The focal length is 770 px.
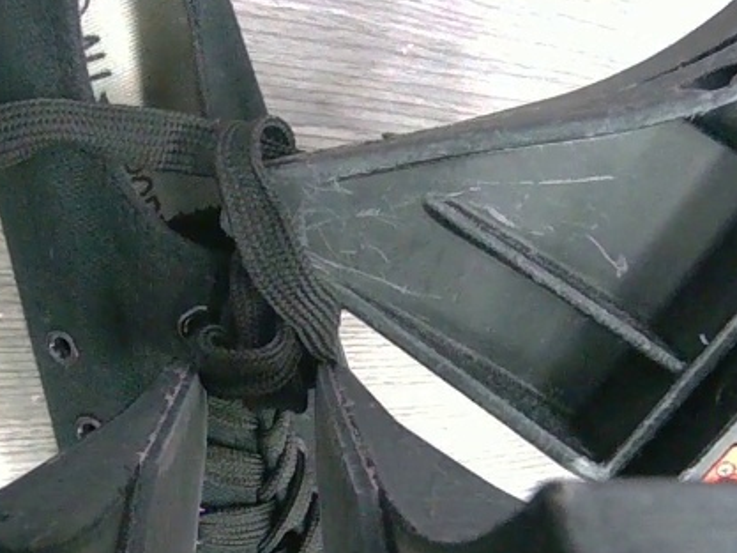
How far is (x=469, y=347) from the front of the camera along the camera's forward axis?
139 millimetres

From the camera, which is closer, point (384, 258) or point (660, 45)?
point (384, 258)

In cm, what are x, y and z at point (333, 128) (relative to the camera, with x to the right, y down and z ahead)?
(-1.2, -4.5, 23.4)

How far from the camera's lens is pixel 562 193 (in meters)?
0.13

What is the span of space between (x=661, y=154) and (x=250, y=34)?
0.13m

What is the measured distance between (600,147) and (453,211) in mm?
25

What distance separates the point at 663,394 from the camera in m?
0.13

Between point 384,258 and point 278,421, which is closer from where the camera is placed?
point 384,258

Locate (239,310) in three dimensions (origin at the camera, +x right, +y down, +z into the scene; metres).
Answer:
(-0.025, 0.006, 0.143)

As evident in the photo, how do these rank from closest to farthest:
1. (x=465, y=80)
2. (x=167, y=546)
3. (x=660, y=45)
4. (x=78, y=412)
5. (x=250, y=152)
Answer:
(x=167, y=546), (x=250, y=152), (x=78, y=412), (x=465, y=80), (x=660, y=45)

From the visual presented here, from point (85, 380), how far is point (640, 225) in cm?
10.9

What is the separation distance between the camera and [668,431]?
0.13m

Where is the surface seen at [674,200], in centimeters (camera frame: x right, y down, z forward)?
(4.9, -1.2, 13.2)

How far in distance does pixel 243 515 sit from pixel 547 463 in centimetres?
16.5

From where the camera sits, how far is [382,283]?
0.14m

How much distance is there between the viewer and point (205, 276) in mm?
144

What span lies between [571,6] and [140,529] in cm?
26.5

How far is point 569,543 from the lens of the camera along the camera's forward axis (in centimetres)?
3.4

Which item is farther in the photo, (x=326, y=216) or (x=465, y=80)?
(x=465, y=80)

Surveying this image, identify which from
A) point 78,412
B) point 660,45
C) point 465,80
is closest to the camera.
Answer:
point 78,412

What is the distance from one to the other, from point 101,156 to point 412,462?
3.10 inches

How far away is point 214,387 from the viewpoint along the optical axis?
0.475 ft

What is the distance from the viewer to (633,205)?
5.19 inches
